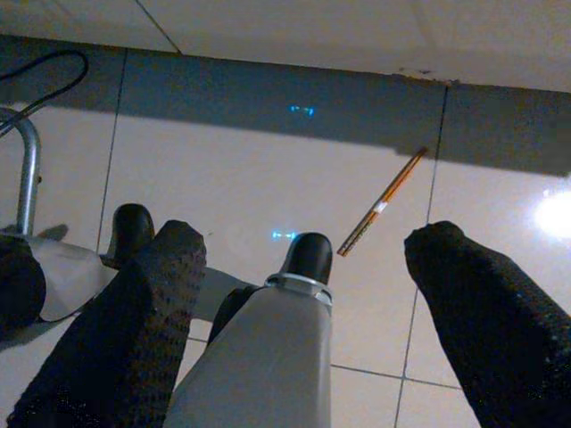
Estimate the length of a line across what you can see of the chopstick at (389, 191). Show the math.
Actual span ≈ 22.9 cm
Edge pixels: (340, 255), (425, 147)
Apparent span = √((425 - 340)² + (255 - 147)²) = 137 px
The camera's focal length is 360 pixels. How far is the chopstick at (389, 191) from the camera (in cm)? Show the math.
Distance = focal length × actual span / apparent span = 360 × 22.9 / 137 = 60.2 cm
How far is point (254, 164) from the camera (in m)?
0.626
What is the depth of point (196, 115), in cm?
63.8
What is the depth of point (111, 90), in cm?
65.4
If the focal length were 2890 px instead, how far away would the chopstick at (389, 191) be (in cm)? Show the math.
Distance = focal length × actual span / apparent span = 2890 × 22.9 / 137 = 483.1 cm
